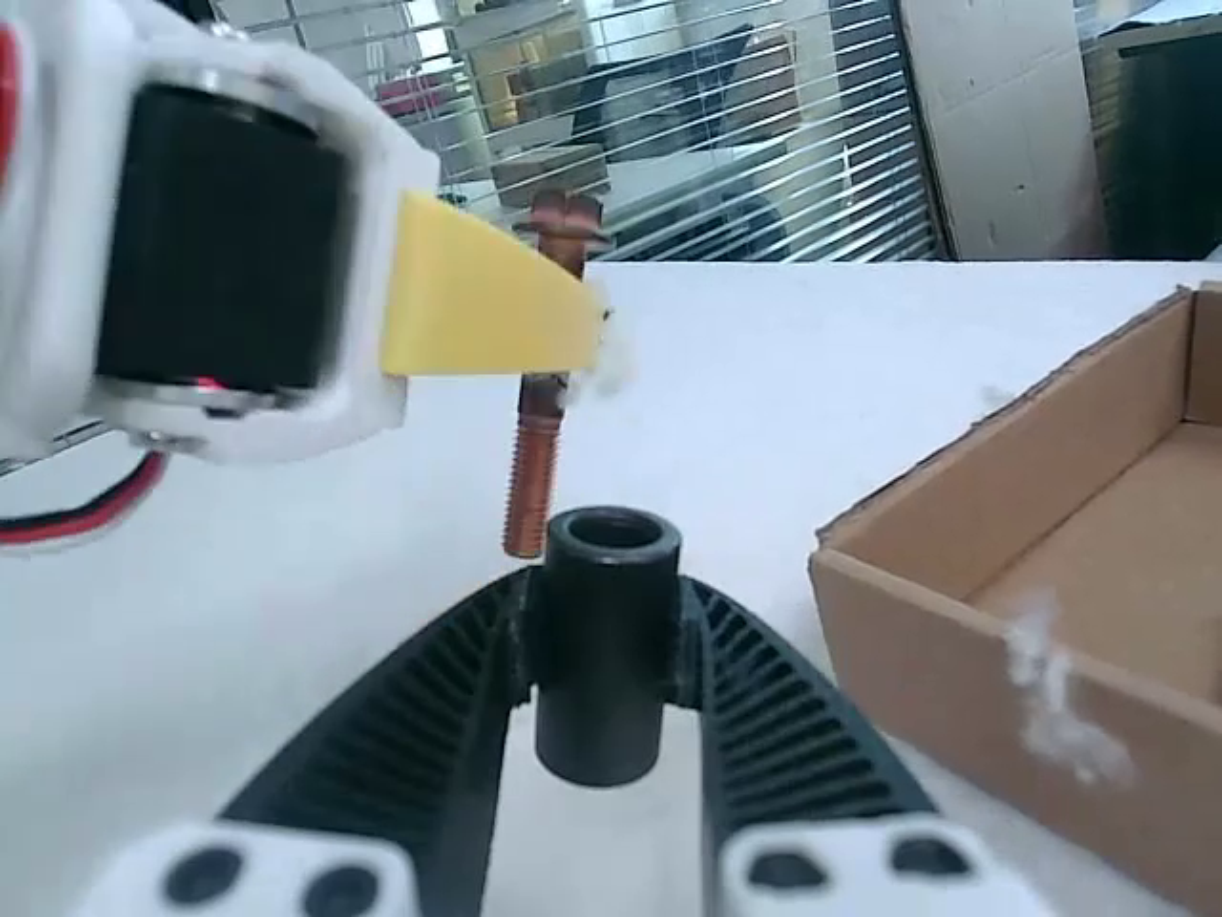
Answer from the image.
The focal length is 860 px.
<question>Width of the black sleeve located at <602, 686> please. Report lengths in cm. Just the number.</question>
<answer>2.1</answer>
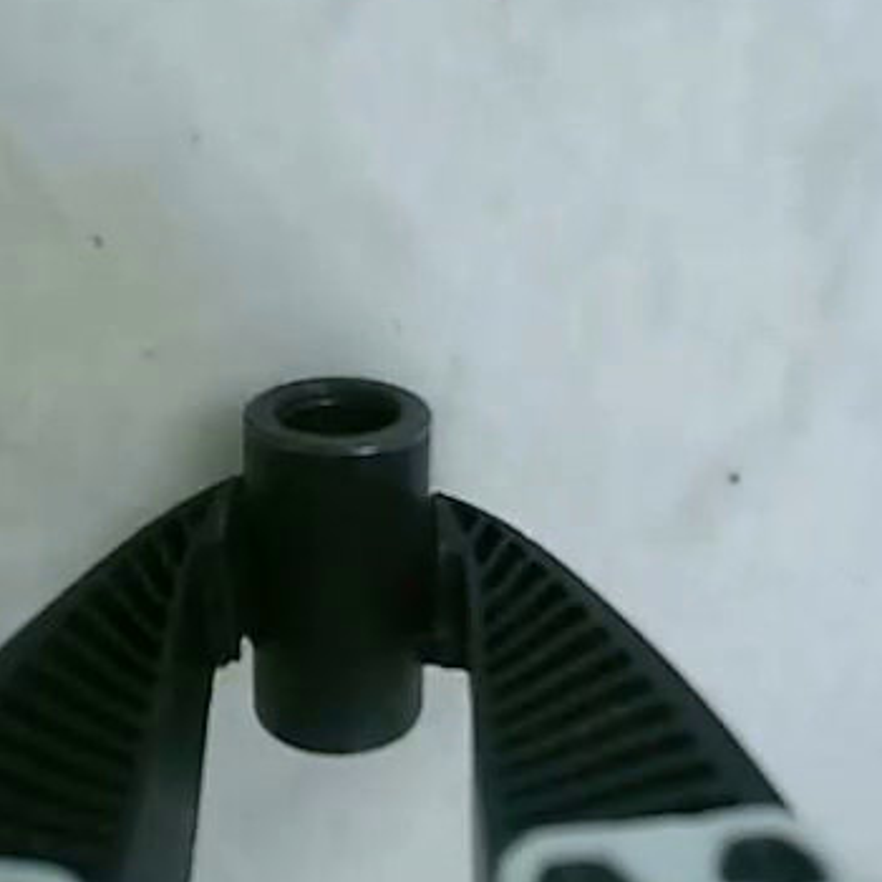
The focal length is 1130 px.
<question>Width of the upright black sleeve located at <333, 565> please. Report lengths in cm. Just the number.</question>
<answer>2.2</answer>
